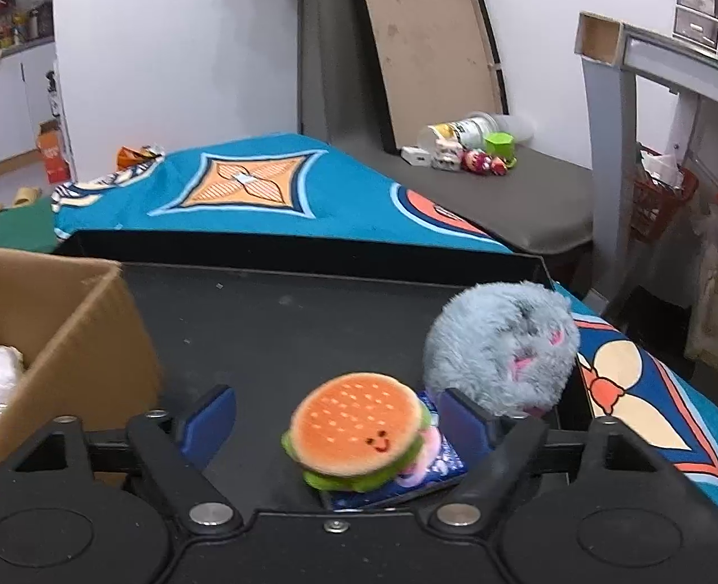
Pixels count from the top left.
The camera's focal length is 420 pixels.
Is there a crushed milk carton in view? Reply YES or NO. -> NO
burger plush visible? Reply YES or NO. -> YES
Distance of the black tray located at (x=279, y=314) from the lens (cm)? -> 28.7 centimeters
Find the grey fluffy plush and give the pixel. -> (x=499, y=348)
